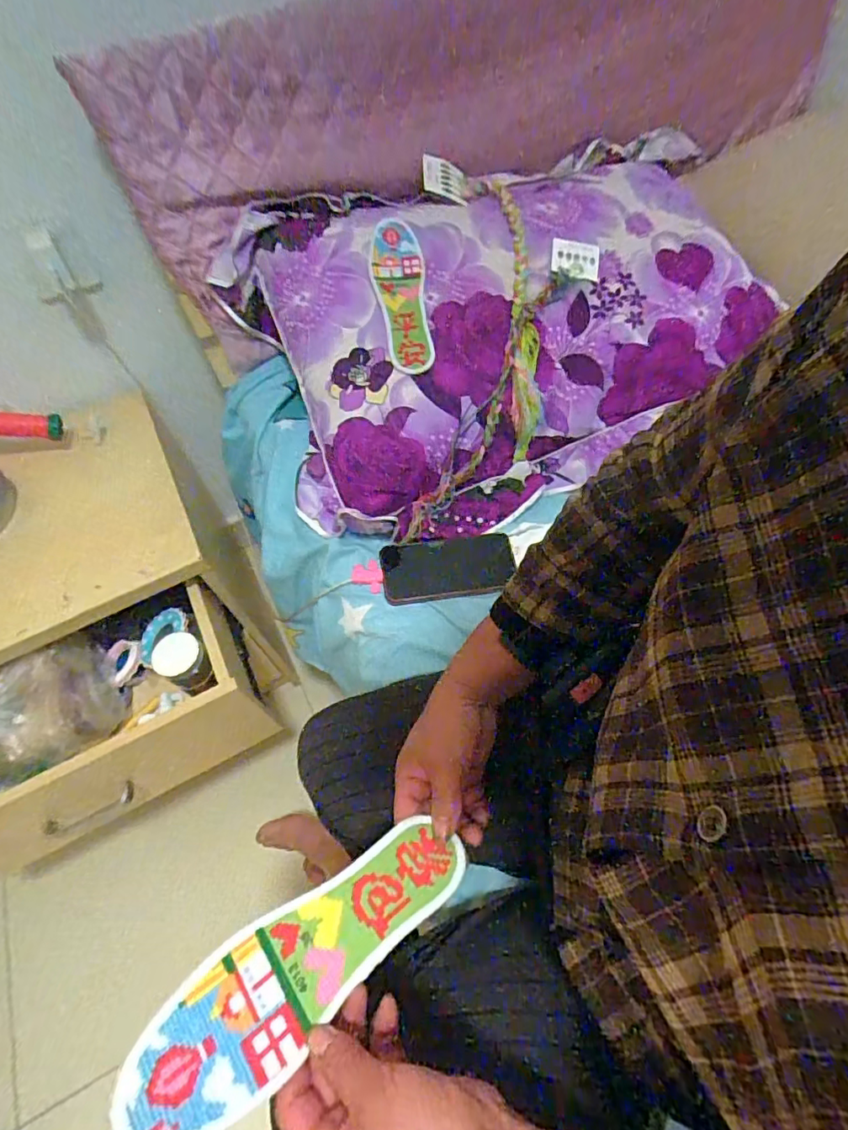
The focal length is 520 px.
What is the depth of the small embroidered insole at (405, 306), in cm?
65.5
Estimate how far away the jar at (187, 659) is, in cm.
65.6
